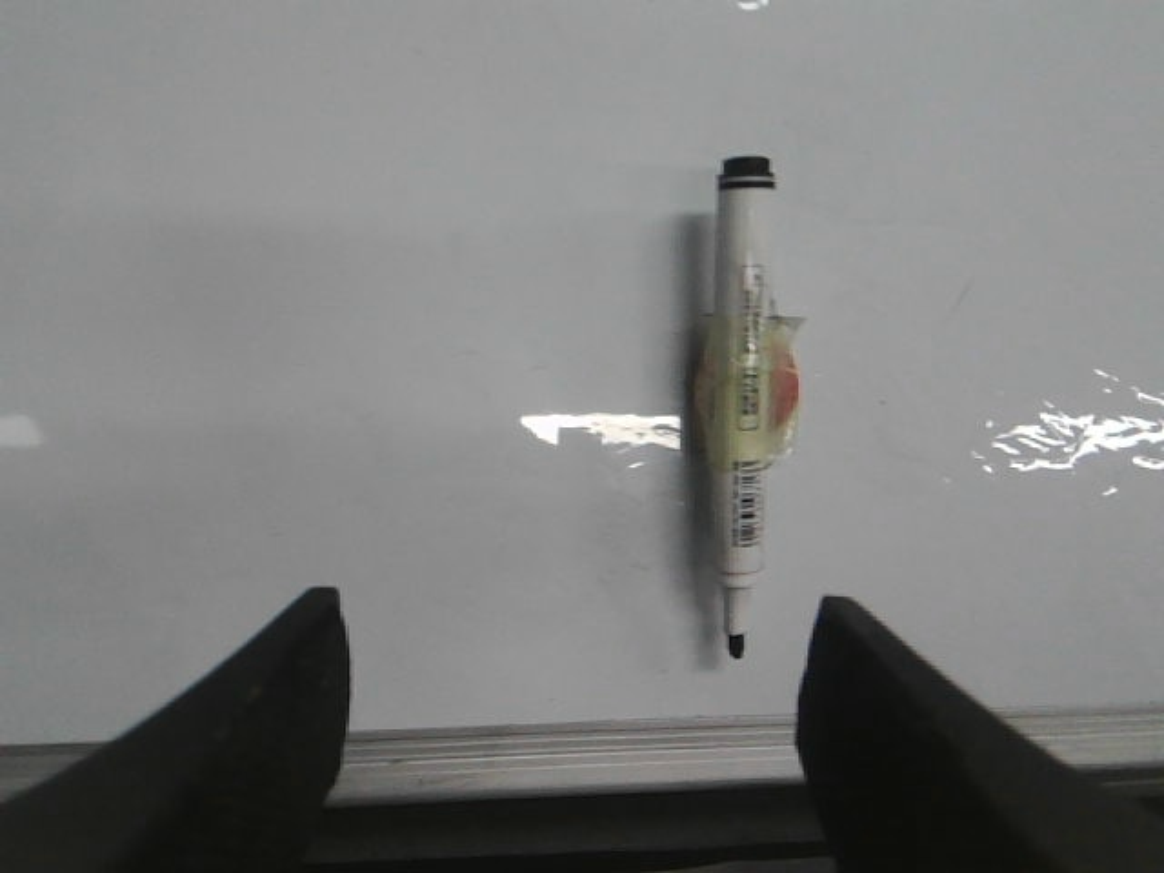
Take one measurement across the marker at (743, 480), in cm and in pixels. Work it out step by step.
Real size ≈ 13.6 cm
Edges: (740, 655), (751, 157)
Size in pixels = sqrt((751 - 740)^2 + (655 - 157)^2) = 498 px
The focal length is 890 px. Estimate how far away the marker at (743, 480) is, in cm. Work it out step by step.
Distance = focal length * real size / size in pixels = 890 * 13.6 / 498 = 24.3 cm
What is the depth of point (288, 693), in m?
0.088
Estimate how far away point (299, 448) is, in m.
0.249
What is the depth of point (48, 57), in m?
0.238
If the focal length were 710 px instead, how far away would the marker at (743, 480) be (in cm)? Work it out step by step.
Distance = focal length * real size / size in pixels = 710 * 13.6 / 498 = 19.4 cm
